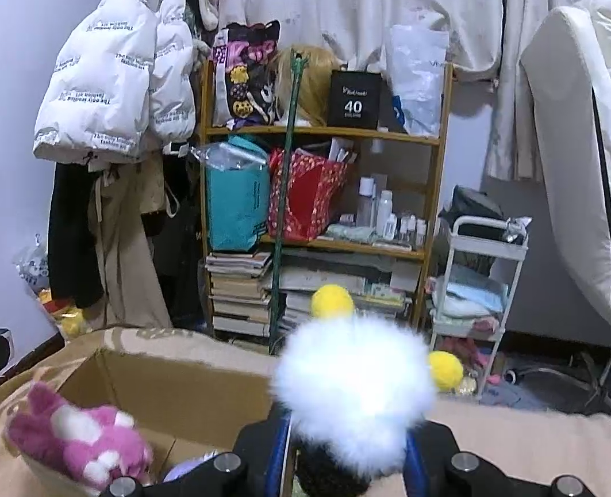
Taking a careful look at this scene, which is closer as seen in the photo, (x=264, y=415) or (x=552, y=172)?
(x=264, y=415)

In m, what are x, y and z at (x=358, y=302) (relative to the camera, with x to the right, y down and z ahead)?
(0.159, 0.163, 1.053)

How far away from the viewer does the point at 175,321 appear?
1.181 meters

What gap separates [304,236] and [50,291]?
85.0cm

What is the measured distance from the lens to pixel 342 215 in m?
1.155

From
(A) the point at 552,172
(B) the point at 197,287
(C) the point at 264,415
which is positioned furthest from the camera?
(B) the point at 197,287

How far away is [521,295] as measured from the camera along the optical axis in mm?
1165

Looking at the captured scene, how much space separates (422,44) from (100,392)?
1.029 metres

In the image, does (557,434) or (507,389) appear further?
(507,389)

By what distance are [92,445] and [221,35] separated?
1010 mm

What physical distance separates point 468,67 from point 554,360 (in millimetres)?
1148

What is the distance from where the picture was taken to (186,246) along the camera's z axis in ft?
3.884

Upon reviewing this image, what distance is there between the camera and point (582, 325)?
1.100 metres

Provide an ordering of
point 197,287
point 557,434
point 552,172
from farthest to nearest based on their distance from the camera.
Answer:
point 197,287 → point 552,172 → point 557,434

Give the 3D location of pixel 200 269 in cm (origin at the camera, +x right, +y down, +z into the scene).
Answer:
(-34.5, 6.1, 113.5)

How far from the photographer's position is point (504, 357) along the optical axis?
1139 millimetres

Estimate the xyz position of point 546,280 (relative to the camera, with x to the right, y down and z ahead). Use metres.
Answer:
(0.907, 0.091, 1.116)

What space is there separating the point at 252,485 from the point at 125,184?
109.2cm

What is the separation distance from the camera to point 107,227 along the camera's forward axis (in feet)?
3.203

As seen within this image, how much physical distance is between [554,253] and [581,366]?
0.441 m

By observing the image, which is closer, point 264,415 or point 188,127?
point 264,415

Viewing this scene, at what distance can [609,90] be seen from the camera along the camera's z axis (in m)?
0.426

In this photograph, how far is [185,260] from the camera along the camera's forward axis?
1187mm
